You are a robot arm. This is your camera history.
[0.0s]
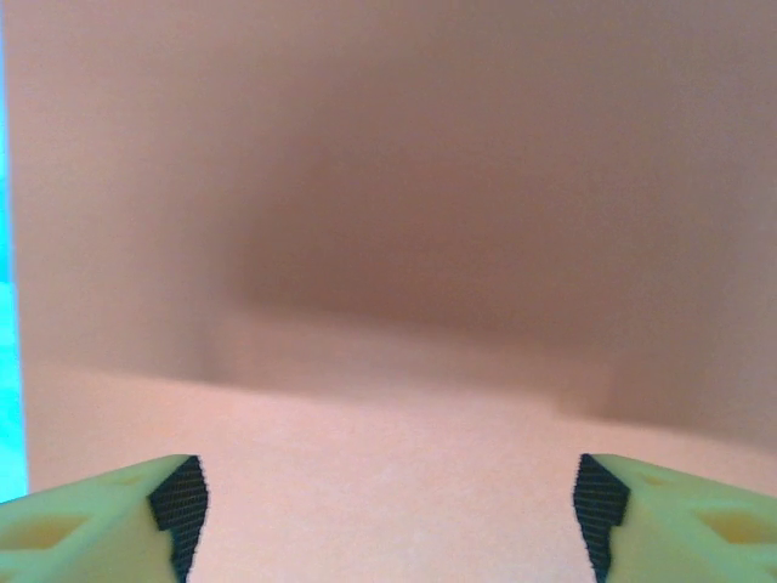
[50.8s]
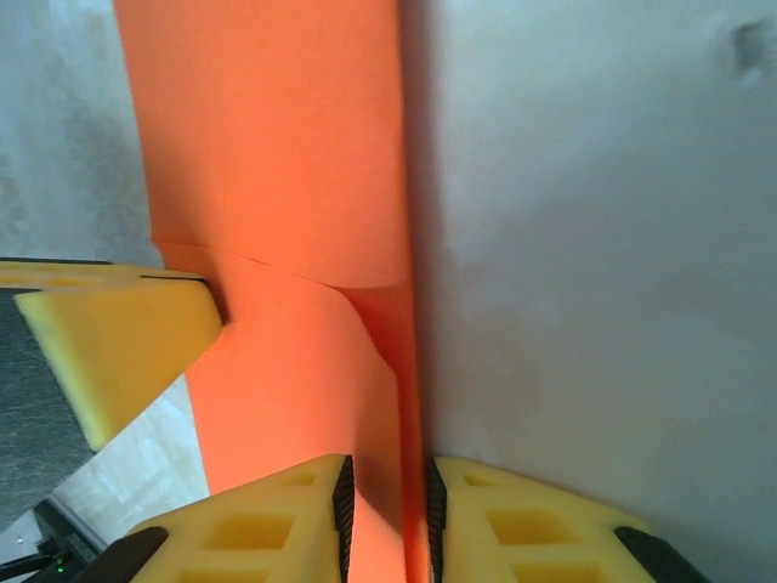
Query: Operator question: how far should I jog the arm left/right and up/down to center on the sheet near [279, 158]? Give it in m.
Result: left by 0.022 m / up by 0.056 m
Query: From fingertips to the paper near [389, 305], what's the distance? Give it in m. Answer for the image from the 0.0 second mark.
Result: about 0.035 m
